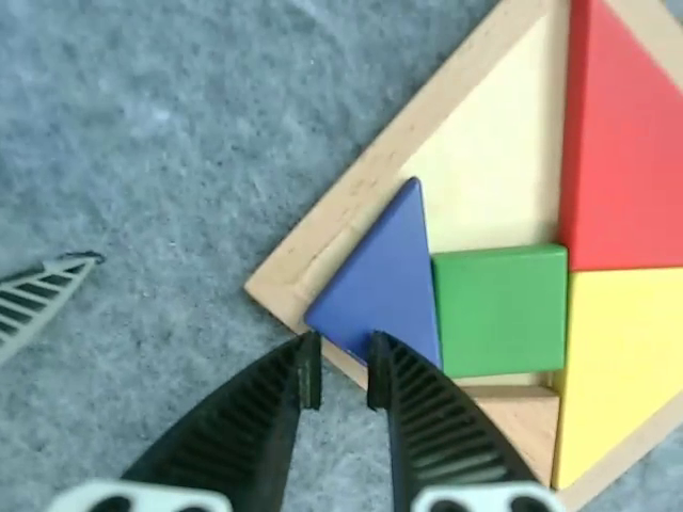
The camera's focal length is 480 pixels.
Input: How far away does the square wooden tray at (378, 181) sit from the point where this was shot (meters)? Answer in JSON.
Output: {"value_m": 0.123}
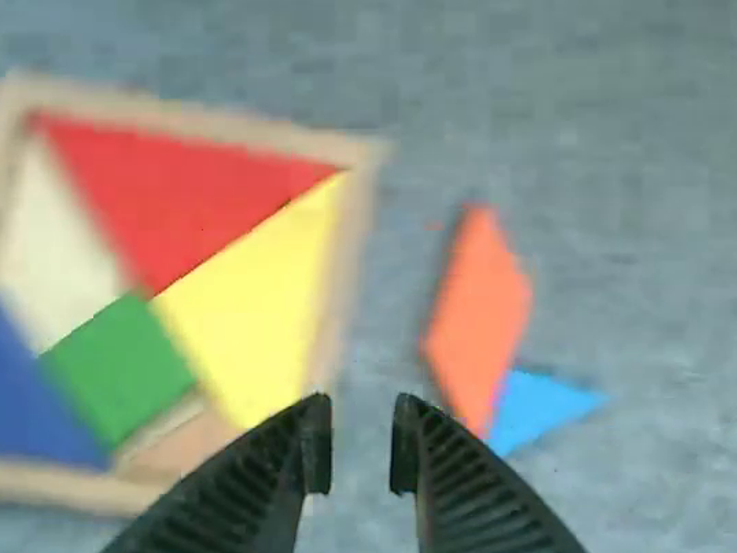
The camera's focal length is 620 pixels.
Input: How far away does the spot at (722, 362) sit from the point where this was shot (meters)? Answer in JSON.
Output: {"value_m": 0.207}
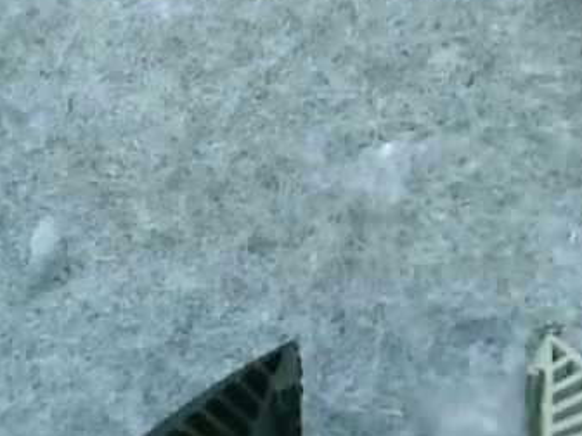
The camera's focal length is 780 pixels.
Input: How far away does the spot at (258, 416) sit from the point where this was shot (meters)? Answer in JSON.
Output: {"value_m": 0.110}
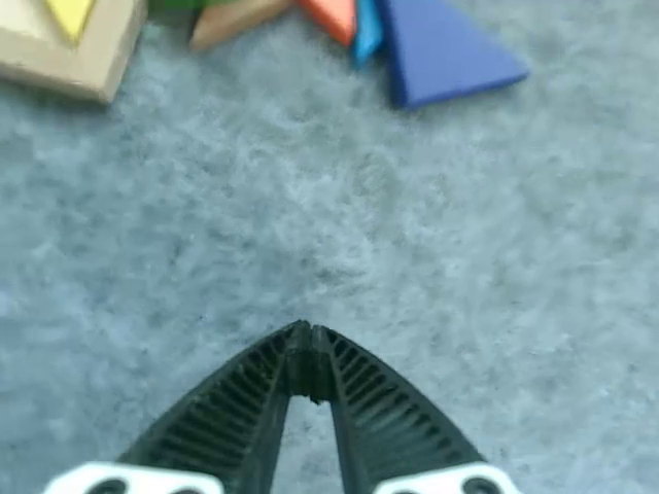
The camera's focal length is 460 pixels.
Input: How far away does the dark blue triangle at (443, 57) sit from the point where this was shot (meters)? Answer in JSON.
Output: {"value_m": 0.151}
